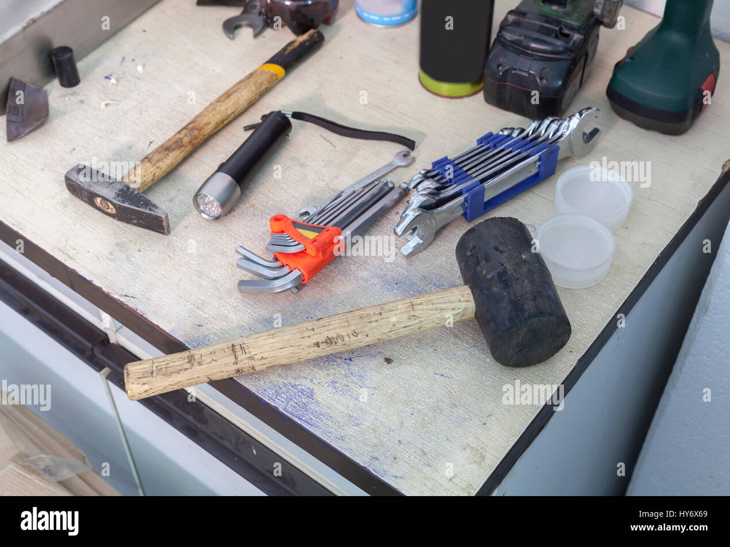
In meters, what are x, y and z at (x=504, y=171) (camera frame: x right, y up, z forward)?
(0.17, 0.12, 0.88)

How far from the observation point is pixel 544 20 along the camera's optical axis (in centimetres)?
97

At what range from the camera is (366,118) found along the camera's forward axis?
3.31 feet

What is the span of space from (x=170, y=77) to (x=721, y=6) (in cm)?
81

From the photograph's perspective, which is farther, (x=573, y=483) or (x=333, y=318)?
(x=573, y=483)

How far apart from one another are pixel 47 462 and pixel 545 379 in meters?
0.77

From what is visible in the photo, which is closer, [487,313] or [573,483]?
[487,313]

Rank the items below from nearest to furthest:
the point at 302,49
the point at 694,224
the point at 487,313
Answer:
the point at 487,313, the point at 694,224, the point at 302,49

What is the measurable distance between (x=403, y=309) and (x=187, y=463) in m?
0.45

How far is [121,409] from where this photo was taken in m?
1.07

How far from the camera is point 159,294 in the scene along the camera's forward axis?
82 cm

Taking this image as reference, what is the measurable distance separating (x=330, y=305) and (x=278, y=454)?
204 millimetres

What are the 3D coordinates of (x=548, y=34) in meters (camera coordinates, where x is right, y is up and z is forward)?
(0.24, 0.31, 0.96)

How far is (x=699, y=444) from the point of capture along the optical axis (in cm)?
111

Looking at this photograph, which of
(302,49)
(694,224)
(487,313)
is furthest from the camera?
(302,49)

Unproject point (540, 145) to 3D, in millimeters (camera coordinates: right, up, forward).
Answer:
(215, 157, 902)

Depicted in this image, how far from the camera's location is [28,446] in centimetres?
110

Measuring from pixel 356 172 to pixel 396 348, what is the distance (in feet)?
0.89

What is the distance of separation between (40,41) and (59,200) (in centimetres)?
26

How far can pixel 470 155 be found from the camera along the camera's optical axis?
91 cm

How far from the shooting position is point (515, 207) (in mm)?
899

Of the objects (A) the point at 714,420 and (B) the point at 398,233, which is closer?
(B) the point at 398,233

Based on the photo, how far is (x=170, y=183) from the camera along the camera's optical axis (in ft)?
3.07
